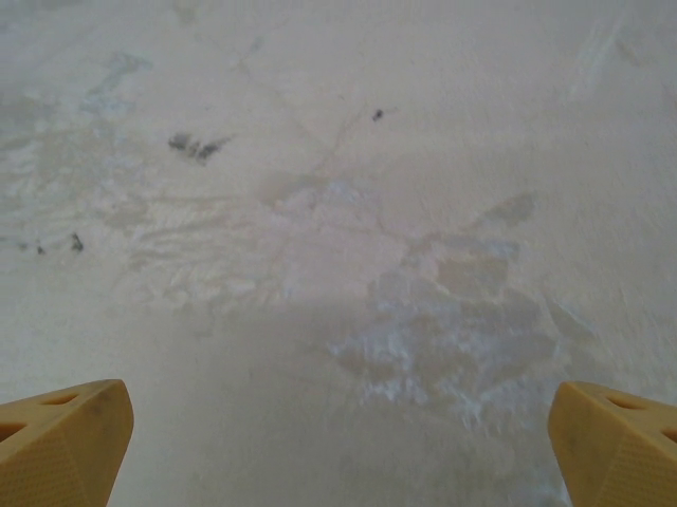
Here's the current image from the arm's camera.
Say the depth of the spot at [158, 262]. 7.2 in.
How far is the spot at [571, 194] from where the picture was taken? 7.5 in.
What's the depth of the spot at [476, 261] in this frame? 6.9 in.
